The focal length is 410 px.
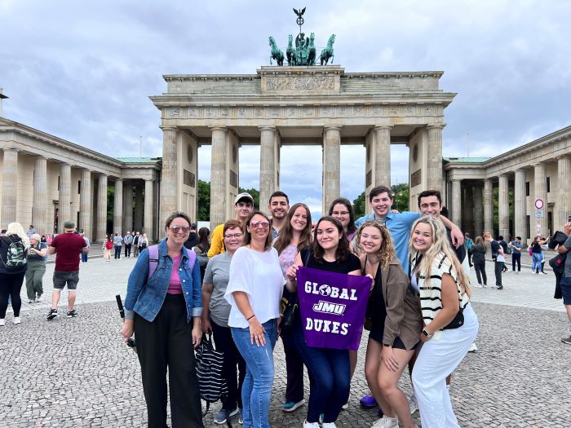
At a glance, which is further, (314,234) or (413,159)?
(413,159)

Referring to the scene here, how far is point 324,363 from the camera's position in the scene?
3455 millimetres

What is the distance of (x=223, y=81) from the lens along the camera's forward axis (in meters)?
39.2

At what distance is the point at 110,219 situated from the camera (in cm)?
6147

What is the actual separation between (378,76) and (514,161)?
50.7 ft

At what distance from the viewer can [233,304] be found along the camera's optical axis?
11.4ft

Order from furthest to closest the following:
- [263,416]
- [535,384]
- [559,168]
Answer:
[559,168] > [535,384] > [263,416]

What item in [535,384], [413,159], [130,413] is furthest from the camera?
[413,159]

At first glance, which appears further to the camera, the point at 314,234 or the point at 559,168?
the point at 559,168

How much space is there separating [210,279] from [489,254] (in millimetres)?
33413

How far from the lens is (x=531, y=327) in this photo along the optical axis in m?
8.20

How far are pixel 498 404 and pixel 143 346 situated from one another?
12.4 feet

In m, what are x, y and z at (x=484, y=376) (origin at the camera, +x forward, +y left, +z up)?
(5.35, -2.63, -2.14)

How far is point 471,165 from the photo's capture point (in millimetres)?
45562

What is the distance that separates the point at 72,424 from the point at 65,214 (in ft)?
124

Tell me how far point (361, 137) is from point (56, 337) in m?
39.9

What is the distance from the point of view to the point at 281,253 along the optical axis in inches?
162

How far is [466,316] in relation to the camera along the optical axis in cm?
339

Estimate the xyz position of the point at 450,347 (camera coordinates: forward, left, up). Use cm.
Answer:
(328, -134, -108)

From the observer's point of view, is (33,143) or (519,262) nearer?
(519,262)

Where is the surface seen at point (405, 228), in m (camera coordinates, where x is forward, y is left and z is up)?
(4.62, -1.37, -0.17)

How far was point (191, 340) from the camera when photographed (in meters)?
3.61

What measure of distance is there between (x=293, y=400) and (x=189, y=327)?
1507mm
